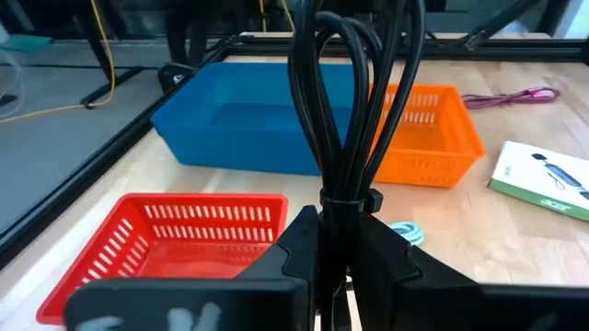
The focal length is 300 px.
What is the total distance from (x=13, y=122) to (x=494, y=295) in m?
2.937

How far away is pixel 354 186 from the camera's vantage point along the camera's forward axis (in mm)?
89

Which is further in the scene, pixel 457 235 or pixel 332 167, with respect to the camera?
pixel 457 235

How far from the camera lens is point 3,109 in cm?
227.2

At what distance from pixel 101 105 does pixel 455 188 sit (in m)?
2.564

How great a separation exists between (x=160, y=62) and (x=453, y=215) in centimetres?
310.9

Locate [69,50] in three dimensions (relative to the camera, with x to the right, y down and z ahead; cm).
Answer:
(-251.2, -130.9, 324.9)

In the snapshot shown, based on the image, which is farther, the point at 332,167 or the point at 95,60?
the point at 95,60

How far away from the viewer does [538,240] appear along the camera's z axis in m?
0.271

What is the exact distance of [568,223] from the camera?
0.282m

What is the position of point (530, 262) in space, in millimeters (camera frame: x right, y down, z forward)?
(201, 81, 254)

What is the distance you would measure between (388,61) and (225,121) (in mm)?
406

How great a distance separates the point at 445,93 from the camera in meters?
0.393

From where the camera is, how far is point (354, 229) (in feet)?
0.292

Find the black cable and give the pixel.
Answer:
(354, 101)

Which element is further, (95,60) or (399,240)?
(95,60)

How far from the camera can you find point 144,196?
0.270 metres

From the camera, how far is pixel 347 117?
448mm
